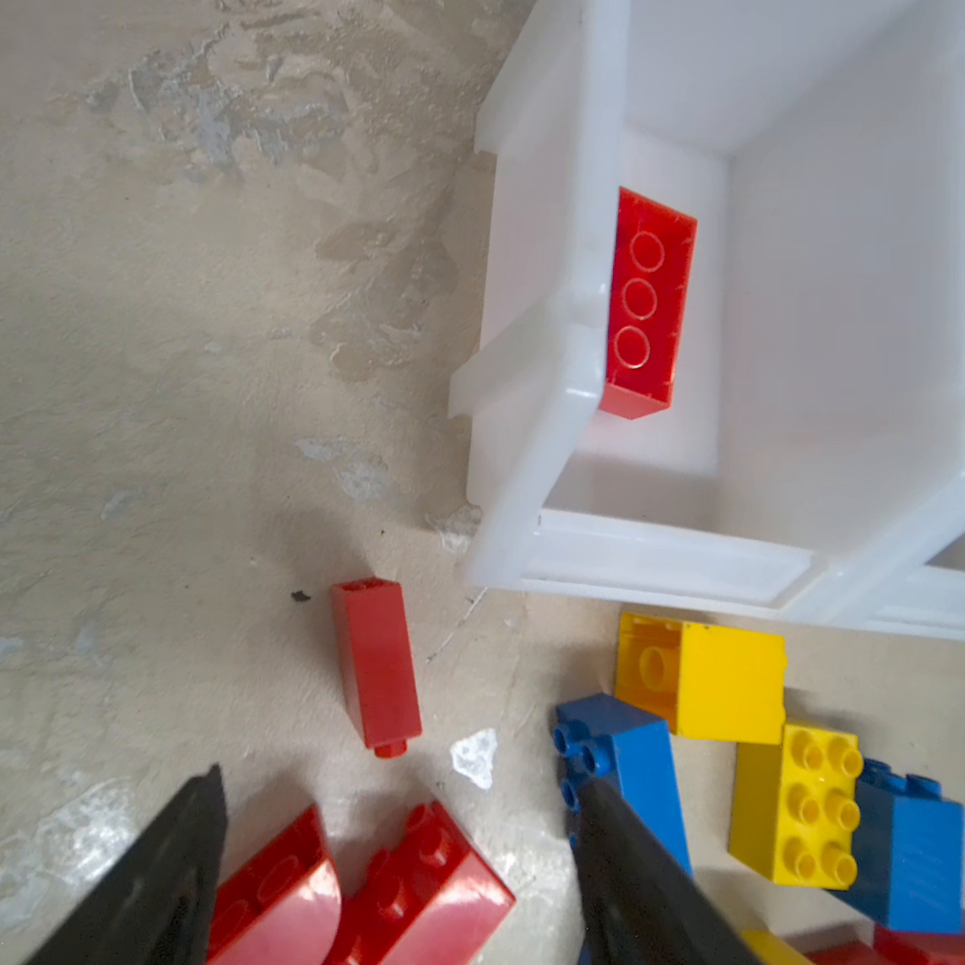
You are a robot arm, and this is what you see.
**Question:** Swiping the blue lego at x=905, y=891 toward the gripper: left or right, from the camera's view?
[1] left
[2] right
**Answer:** 1

**Question:** If grasping right here misses the blue lego at x=905, y=891, was the gripper too far to the left or right in the camera view?
[1] left
[2] right
**Answer:** 1

